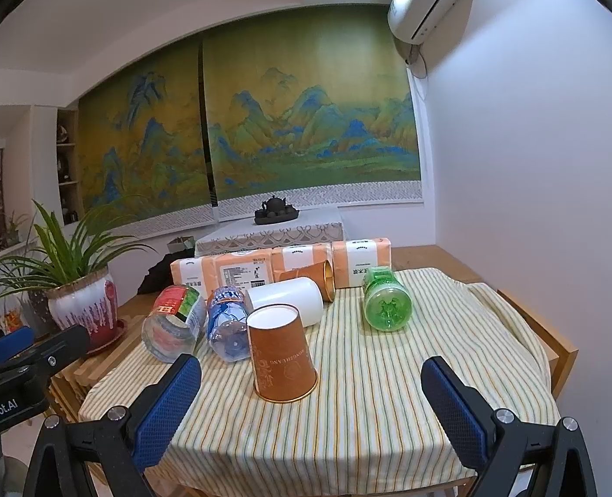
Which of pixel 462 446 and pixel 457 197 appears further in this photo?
pixel 457 197

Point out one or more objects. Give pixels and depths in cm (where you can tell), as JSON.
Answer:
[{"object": "red label", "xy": [172, 301], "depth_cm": 33.2}, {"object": "striped tablecloth", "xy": [374, 413], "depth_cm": 20.9}, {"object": "white cup", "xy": [289, 298]}, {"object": "orange paper cup", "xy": [283, 354], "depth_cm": 23.3}]

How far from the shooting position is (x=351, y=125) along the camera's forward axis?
168.4 cm

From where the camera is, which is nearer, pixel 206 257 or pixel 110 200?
pixel 206 257

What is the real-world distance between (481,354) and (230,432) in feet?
0.950

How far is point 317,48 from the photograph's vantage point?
1.551 m

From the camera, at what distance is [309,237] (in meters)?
1.173

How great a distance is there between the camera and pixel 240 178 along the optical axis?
1835 millimetres

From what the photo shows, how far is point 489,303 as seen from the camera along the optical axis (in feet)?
1.276

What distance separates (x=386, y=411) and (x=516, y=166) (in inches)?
42.52

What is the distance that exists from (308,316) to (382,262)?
0.653 feet

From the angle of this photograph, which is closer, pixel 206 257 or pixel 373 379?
pixel 373 379

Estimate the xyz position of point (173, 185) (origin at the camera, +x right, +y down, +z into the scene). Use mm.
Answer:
(-1014, -507, 1857)

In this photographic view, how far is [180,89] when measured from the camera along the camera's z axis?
5.436 ft

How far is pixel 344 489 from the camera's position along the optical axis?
0.175 metres

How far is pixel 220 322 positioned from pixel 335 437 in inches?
7.27

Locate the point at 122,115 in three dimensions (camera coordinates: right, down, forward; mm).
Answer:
(-1577, -1212, 1722)

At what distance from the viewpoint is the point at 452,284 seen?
1.480ft
